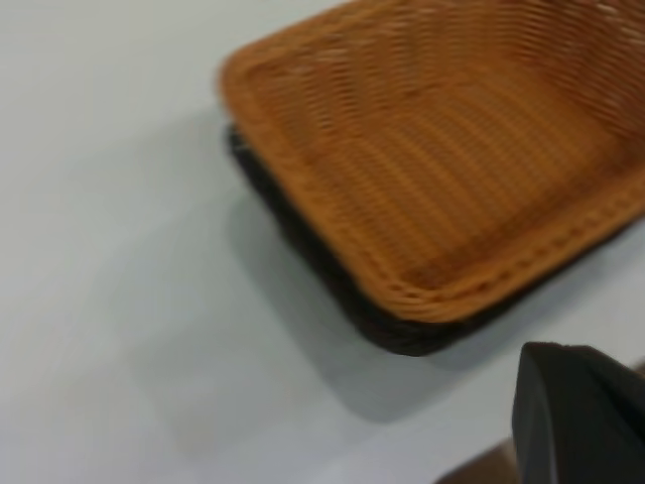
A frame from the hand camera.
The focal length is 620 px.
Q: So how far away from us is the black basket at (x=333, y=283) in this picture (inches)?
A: 14.6 in
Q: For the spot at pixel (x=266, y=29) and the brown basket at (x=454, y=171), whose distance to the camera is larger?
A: The spot at pixel (x=266, y=29)
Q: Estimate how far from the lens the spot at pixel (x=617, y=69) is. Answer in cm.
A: 49.4 cm
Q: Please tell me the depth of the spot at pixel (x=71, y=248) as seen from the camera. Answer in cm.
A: 46.2 cm
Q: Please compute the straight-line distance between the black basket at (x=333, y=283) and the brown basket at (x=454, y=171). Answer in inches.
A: 6.6 in
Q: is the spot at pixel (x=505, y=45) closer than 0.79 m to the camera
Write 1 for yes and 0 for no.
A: 1
